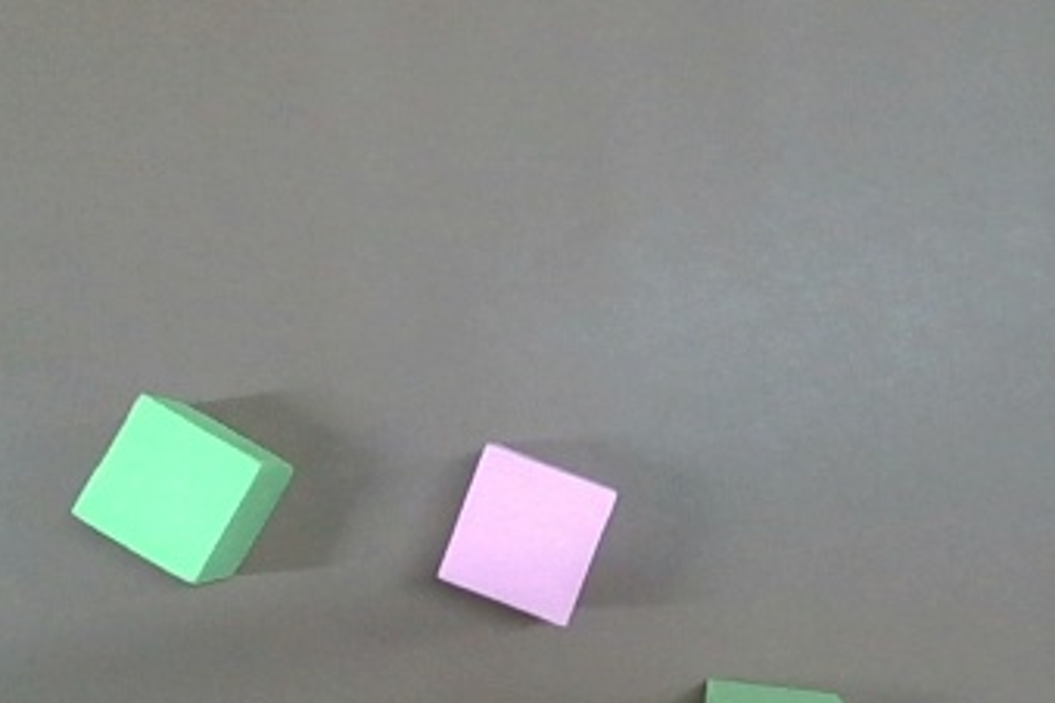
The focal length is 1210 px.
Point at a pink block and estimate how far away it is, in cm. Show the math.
Location: (530, 524)
Edge pixels: (500, 602), (551, 469)
Span in pixels = sqrt((551 - 500)^2 + (602 - 469)^2) = 142 px
Physical span ≈ 6.0 cm
Depth = focal length * physical span / span in pixels = 1210 * 6.0 / 142 = 51.1 cm
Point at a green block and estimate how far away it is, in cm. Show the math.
Location: (185, 489)
Edge pixels: (144, 558), (222, 424)
Span in pixels = sqrt((222 - 144)^2 + (558 - 424)^2) = 155 px
Physical span ≈ 6.5 cm
Depth = focal length * physical span / span in pixels = 1210 * 6.5 / 155 = 50.7 cm
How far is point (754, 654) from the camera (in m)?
0.563
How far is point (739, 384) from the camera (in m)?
0.560
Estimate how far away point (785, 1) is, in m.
0.553
